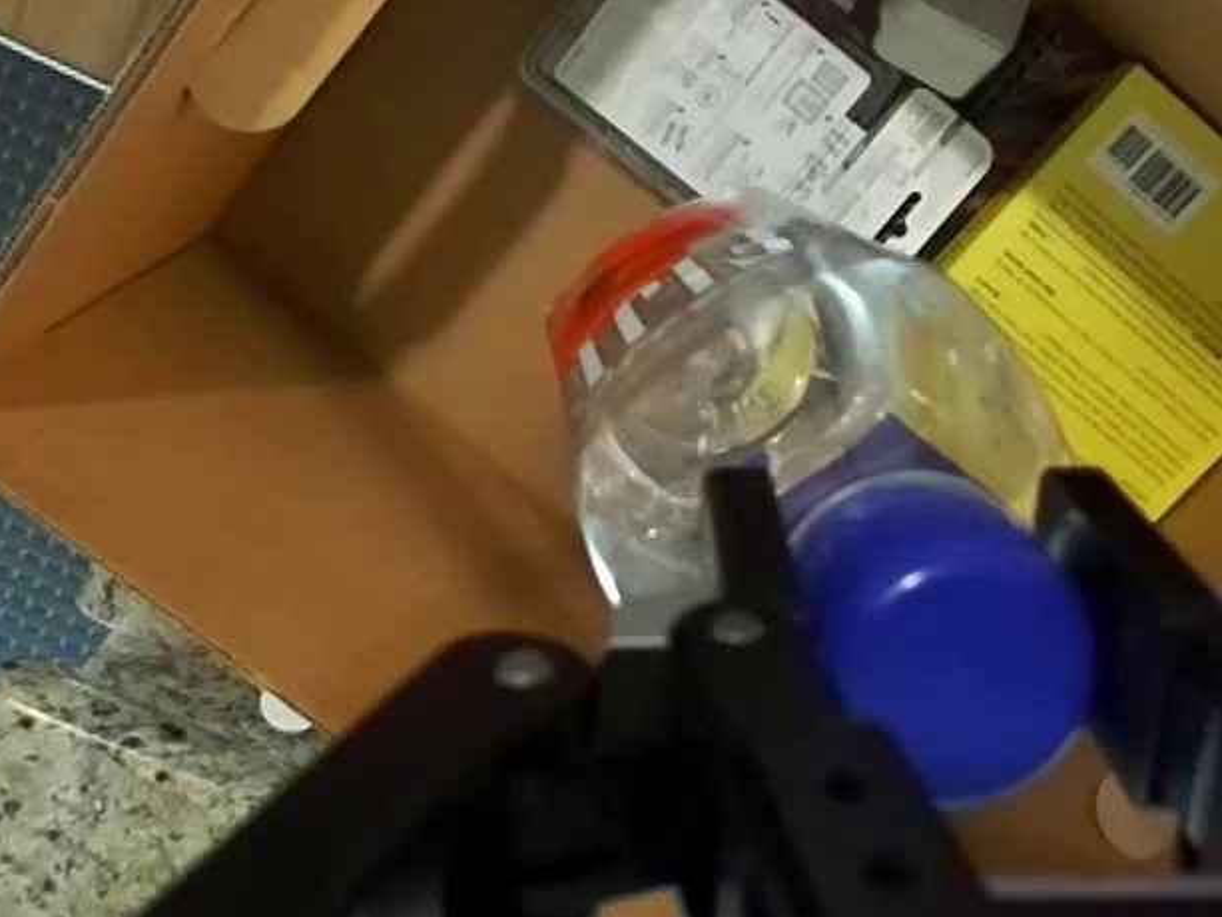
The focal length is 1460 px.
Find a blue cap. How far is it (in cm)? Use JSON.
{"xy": [937, 595], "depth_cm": 14.8}
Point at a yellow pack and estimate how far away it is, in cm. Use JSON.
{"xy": [1159, 276], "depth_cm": 58.0}
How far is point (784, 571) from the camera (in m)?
0.140
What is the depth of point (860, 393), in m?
0.203
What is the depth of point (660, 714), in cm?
12.3
